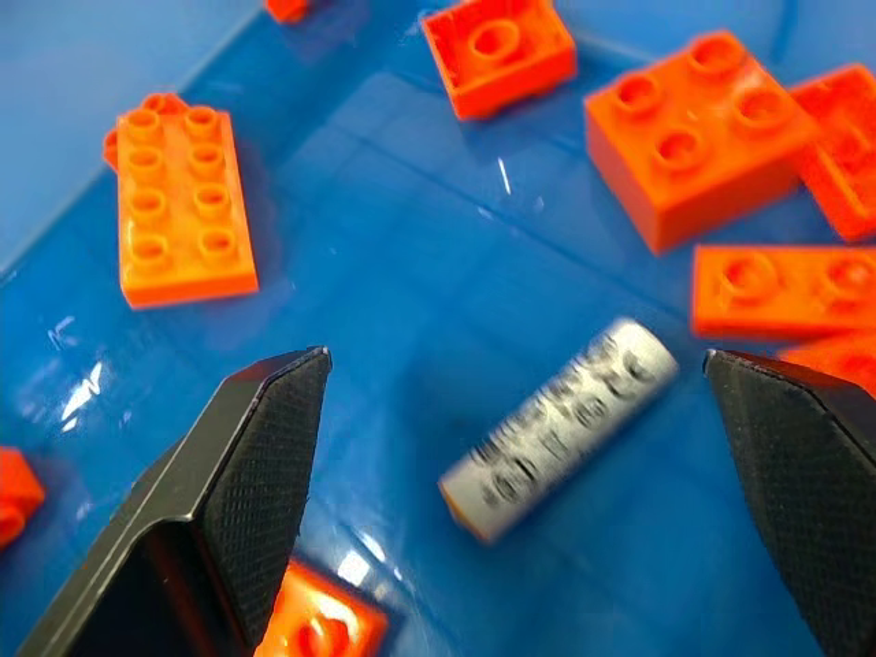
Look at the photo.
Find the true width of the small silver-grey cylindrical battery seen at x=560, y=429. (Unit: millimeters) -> Close to 15 millimeters.
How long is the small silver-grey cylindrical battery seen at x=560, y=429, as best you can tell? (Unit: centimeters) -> About 5.0 centimeters.
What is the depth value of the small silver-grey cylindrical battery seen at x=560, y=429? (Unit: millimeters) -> Around 98 millimeters.
